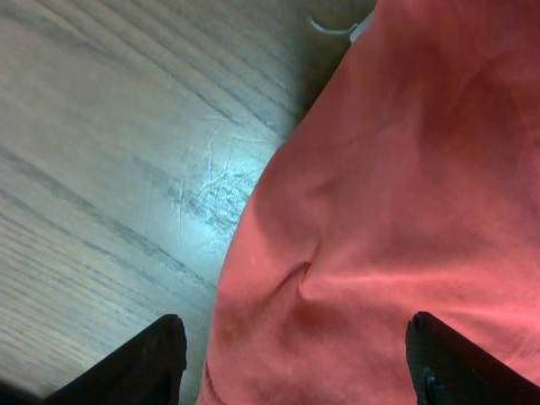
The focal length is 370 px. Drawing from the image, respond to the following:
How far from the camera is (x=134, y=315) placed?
192 millimetres

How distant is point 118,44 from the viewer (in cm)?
14.8

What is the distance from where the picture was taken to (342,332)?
169 mm

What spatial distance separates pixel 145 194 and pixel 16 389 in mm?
156

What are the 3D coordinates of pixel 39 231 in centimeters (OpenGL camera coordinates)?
(-11.1, -1.4, -18.3)

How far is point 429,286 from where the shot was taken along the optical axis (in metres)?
0.16

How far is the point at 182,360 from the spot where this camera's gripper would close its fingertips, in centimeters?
3.0

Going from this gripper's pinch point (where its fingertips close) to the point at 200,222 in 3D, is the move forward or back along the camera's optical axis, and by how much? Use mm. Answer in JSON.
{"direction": "forward", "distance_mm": 74}

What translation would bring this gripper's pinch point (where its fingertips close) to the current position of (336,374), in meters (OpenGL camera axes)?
(0.027, -0.050, -0.080)

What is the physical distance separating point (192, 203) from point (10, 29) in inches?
3.92

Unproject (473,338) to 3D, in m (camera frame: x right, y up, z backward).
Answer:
(0.094, -0.063, -0.161)

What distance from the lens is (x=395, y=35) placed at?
0.426ft

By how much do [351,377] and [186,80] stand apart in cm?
15.5

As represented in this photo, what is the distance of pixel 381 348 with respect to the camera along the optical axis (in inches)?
6.62

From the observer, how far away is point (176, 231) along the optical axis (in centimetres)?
17.2

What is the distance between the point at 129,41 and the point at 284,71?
0.204 ft

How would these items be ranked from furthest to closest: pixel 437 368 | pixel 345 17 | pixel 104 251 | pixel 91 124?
pixel 104 251
pixel 91 124
pixel 345 17
pixel 437 368

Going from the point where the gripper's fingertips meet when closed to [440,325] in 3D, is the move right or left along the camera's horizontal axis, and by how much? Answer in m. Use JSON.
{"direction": "right", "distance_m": 0.032}

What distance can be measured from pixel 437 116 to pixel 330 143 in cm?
4.3

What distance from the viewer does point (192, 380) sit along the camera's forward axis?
0.20 meters

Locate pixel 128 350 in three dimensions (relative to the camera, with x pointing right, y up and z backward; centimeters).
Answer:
(-2.8, -2.9, -7.3)

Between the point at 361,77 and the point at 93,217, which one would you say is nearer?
the point at 361,77

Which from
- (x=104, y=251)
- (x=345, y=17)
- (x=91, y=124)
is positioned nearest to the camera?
(x=345, y=17)

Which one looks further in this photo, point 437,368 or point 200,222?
point 200,222

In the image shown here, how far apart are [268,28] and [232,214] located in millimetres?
78

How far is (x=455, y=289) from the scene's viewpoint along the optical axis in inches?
6.09
